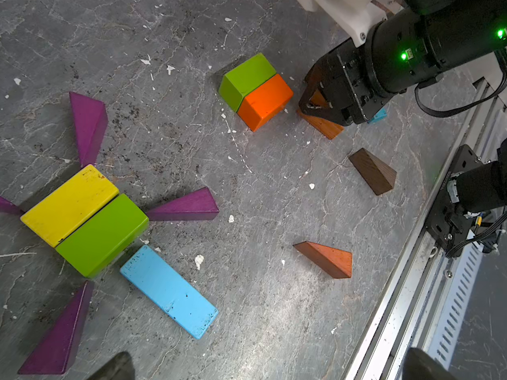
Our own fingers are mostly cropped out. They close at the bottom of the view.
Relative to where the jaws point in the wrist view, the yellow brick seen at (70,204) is 0.1 inches up.
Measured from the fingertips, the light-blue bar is 6.3 inches away.
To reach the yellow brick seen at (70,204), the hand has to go left.
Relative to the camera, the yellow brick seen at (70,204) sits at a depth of 8.0 inches.
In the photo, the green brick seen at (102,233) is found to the left of the gripper.
